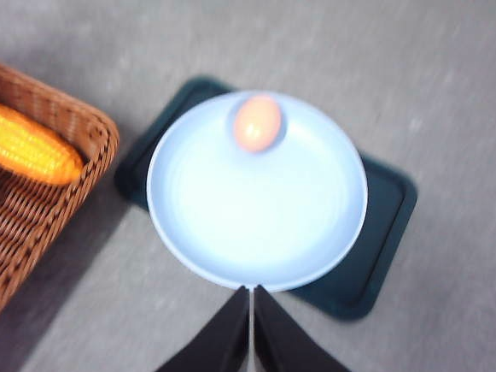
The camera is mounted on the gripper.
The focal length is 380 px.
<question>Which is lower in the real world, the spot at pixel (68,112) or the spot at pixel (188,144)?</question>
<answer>spot at pixel (188,144)</answer>
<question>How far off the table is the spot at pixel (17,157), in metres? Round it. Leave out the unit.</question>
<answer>0.05</answer>
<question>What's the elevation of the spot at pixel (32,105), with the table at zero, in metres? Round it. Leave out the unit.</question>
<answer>0.04</answer>
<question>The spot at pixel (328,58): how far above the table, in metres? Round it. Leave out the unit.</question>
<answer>0.00</answer>
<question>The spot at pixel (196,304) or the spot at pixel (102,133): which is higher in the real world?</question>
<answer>spot at pixel (102,133)</answer>
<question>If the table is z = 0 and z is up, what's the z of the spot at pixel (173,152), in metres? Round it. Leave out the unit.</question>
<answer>0.02</answer>
